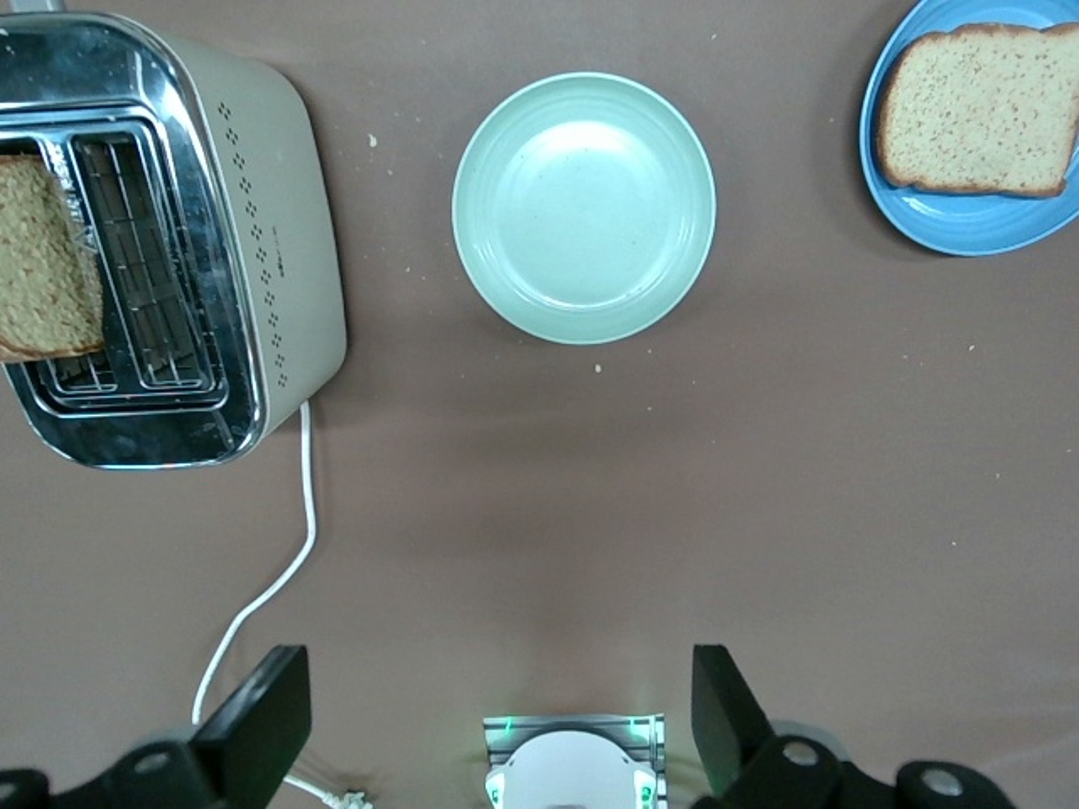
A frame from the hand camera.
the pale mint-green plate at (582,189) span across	199 mm
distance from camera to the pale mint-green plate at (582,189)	506 mm
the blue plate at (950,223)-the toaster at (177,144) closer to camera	The toaster
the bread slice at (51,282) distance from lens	364 mm
